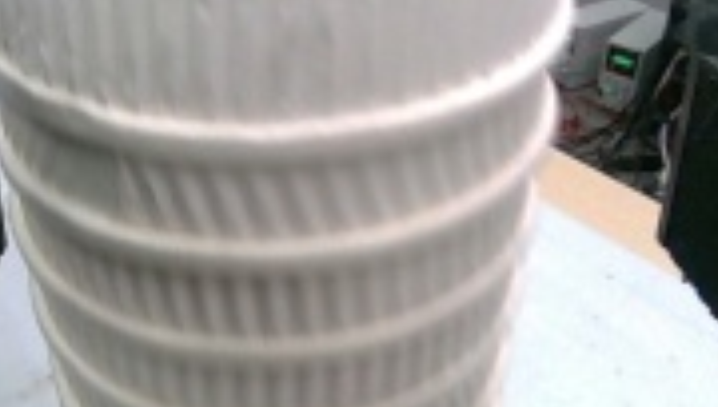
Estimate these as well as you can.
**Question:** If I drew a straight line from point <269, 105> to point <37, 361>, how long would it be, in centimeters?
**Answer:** about 38.0 centimeters

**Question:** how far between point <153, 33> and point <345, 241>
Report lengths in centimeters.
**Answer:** about 3.1 centimeters

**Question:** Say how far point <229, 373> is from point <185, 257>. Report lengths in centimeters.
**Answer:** about 1.9 centimeters

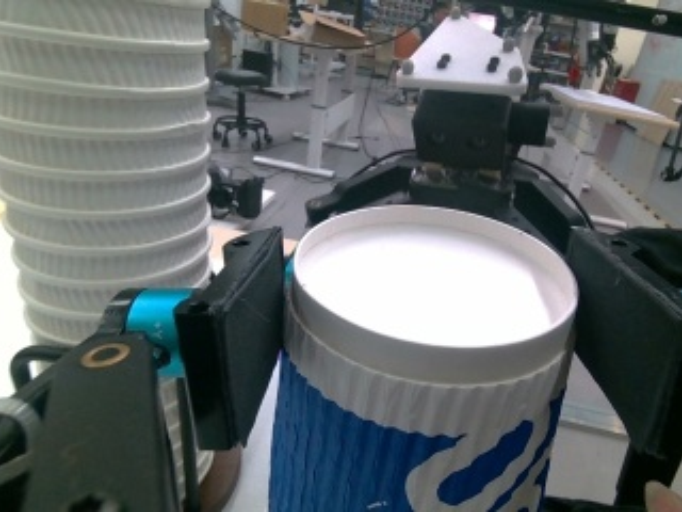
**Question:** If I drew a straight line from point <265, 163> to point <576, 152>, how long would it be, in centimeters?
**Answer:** about 181.7 centimeters

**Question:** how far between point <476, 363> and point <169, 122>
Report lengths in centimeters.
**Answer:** about 15.1 centimeters

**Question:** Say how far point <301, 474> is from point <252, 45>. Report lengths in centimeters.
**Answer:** about 441.7 centimeters

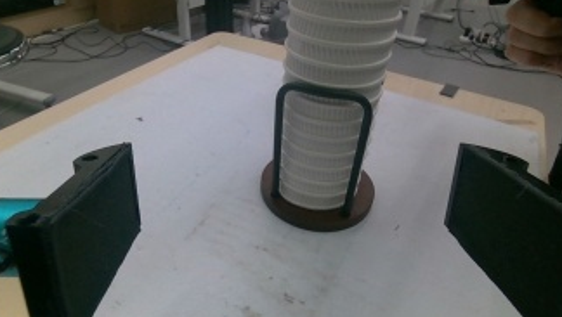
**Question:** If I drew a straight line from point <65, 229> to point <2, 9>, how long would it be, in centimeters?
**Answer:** about 278.2 centimeters

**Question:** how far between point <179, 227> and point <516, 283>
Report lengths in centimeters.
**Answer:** about 27.9 centimeters

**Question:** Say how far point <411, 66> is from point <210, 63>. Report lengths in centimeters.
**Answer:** about 199.0 centimeters

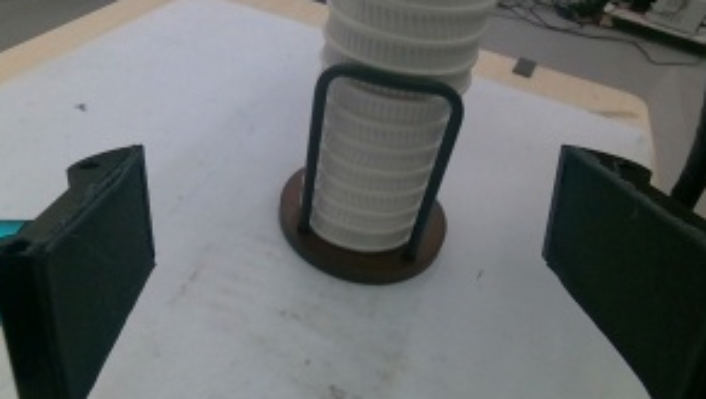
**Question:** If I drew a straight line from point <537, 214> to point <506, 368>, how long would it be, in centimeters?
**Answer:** about 13.9 centimeters

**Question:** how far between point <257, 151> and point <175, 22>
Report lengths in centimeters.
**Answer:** about 23.4 centimeters

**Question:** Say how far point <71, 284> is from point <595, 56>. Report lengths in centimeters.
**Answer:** about 256.1 centimeters

